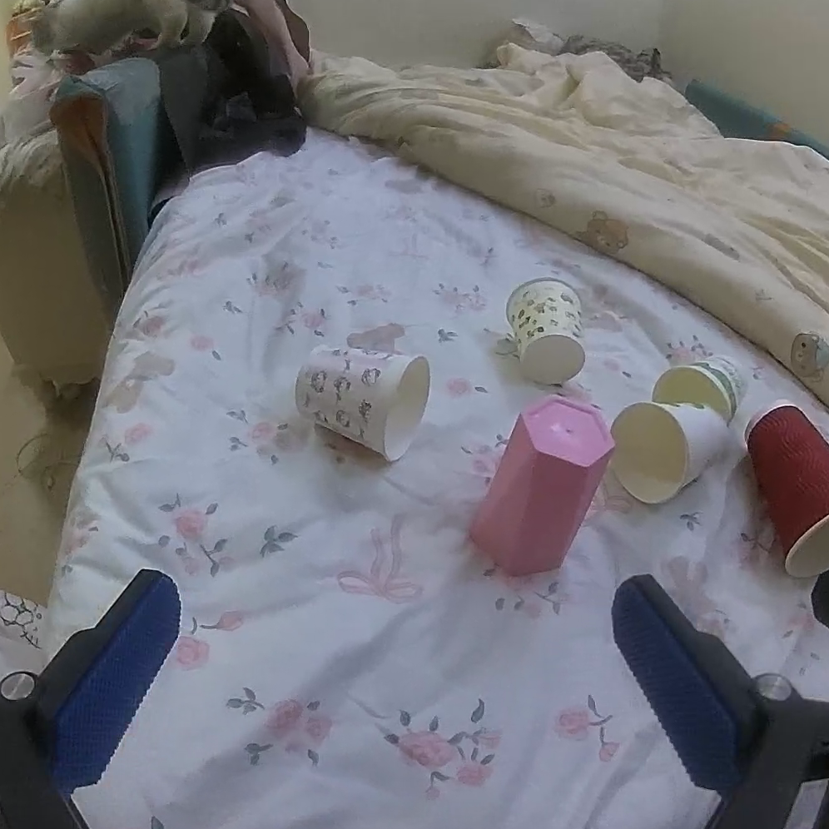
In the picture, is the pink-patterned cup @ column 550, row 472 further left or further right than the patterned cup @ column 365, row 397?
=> right
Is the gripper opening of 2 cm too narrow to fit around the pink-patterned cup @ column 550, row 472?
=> yes
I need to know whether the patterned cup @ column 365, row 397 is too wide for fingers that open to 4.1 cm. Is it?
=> yes
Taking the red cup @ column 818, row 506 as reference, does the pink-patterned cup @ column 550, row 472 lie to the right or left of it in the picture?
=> left
